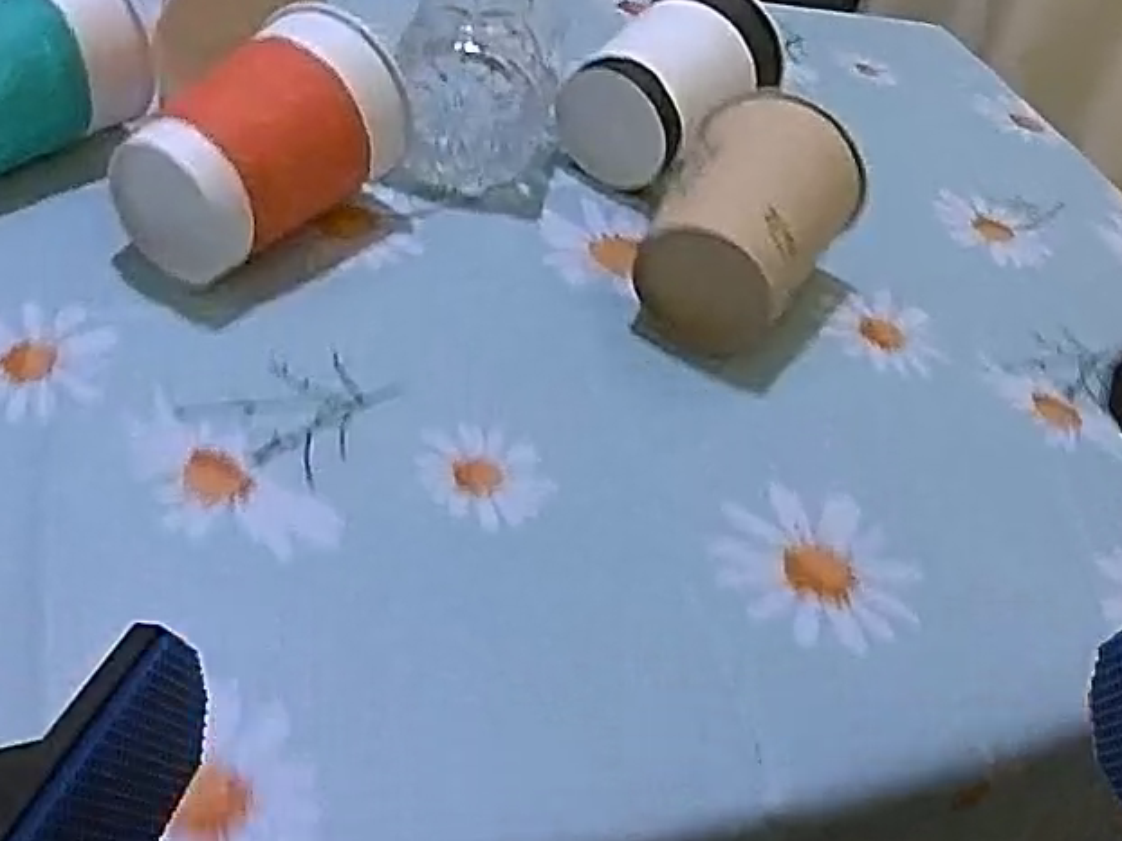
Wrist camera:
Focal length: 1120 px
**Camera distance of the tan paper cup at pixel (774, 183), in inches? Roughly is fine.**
Around 15 in.

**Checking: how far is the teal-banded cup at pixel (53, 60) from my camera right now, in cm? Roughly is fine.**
34 cm.

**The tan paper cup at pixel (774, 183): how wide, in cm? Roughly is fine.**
6 cm, roughly.

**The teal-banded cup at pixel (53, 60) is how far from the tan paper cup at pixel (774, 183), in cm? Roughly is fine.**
It comes to 26 cm.

